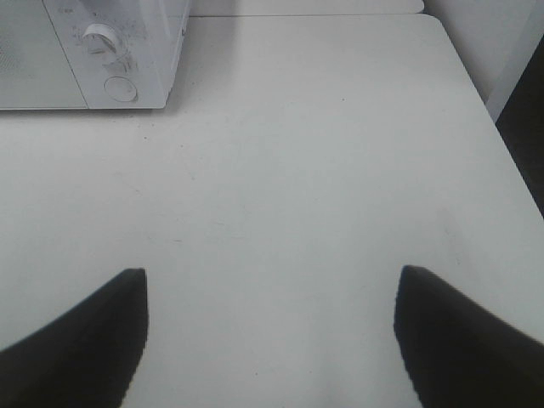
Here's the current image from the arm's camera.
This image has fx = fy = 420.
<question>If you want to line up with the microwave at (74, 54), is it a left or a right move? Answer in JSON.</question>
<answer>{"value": "left"}</answer>
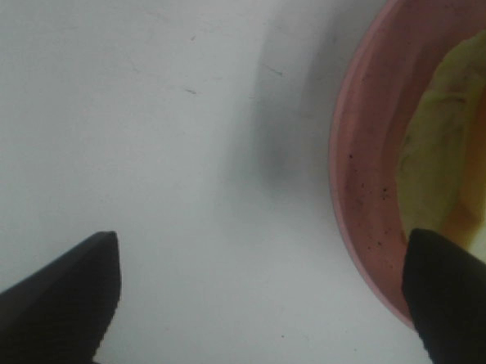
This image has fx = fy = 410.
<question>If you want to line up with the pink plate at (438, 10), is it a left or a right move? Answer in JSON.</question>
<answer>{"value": "right"}</answer>
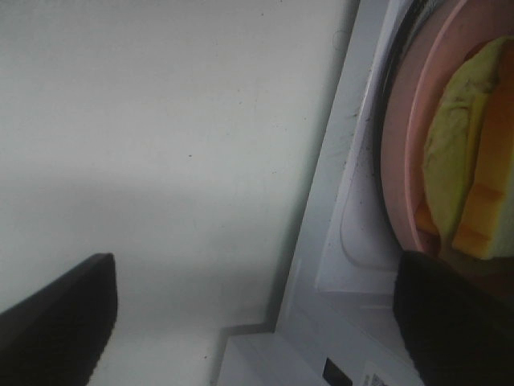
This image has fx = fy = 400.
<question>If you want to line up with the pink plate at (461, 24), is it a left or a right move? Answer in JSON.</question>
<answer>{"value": "right"}</answer>
